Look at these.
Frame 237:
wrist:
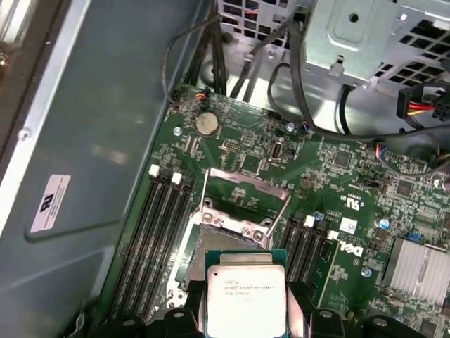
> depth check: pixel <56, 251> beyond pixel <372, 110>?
nope
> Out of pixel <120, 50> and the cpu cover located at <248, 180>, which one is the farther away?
the cpu cover located at <248, 180>
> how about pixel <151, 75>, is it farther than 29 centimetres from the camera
nope
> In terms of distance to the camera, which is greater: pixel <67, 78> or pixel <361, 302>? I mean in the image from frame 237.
pixel <361, 302>
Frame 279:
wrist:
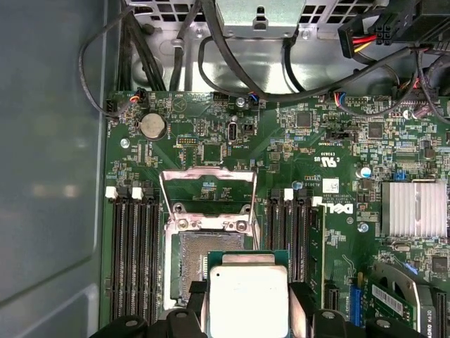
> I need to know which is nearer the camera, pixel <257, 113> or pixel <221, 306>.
pixel <221, 306>
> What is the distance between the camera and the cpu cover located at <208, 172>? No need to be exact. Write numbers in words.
seventeen centimetres
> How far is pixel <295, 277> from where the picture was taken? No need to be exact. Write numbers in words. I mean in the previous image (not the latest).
twenty-four centimetres
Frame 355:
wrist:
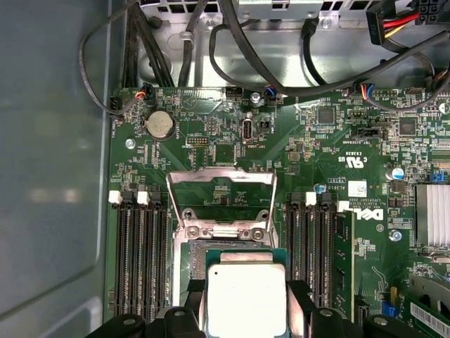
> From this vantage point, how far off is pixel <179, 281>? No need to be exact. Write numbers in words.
twenty centimetres
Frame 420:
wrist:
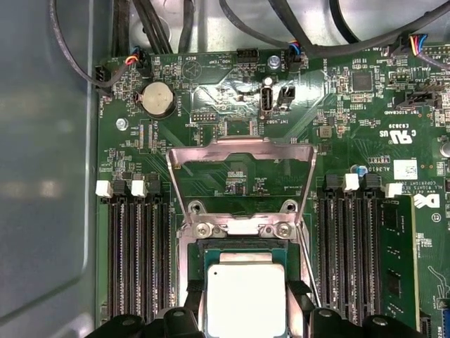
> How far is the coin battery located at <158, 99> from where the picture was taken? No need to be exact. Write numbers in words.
seventeen centimetres
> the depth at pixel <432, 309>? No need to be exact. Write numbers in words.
fifteen centimetres
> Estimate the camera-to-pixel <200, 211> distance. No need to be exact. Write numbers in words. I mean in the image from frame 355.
twenty-one centimetres
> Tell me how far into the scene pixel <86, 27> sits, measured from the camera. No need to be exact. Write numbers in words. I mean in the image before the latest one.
eighteen centimetres
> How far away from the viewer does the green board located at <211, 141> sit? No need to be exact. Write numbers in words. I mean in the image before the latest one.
twenty-one centimetres
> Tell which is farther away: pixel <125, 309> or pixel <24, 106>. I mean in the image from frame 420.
pixel <125, 309>
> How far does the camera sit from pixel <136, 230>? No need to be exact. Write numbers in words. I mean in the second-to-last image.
twenty-one centimetres
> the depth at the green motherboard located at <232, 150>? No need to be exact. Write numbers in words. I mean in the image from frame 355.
twenty-one centimetres
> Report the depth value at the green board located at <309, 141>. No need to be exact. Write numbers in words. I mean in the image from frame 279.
twenty-three centimetres
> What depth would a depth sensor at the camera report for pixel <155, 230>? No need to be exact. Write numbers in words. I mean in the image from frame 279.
twenty-two centimetres
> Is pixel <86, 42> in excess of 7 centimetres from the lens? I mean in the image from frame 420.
yep
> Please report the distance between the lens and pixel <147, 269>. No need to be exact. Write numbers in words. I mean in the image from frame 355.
twenty centimetres
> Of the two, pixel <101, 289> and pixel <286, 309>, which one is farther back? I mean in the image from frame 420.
pixel <101, 289>
